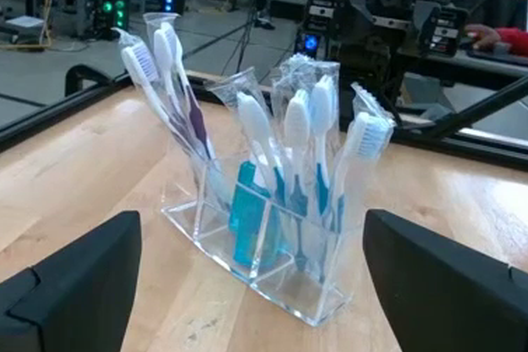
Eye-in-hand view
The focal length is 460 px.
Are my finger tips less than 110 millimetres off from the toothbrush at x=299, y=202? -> No.
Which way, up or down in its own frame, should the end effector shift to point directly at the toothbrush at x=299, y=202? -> Down.
